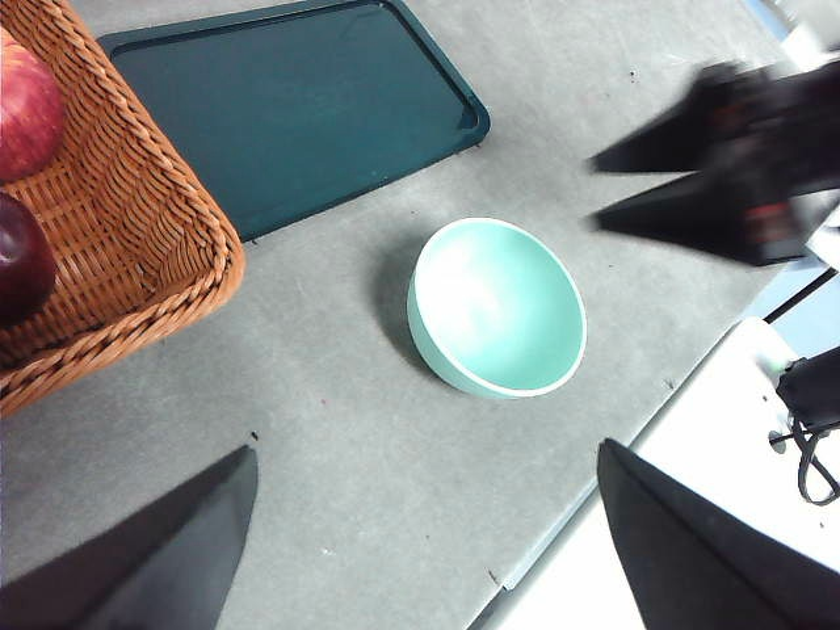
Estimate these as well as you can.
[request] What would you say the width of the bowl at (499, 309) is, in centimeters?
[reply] 11.7 centimetres.
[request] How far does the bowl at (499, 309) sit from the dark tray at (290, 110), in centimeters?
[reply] 20.5 centimetres.
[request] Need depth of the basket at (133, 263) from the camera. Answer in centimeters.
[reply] 32.6 centimetres.
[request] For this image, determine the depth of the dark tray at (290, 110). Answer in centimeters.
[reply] 42.4 centimetres.
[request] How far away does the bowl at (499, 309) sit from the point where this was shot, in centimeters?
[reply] 43.3 centimetres.
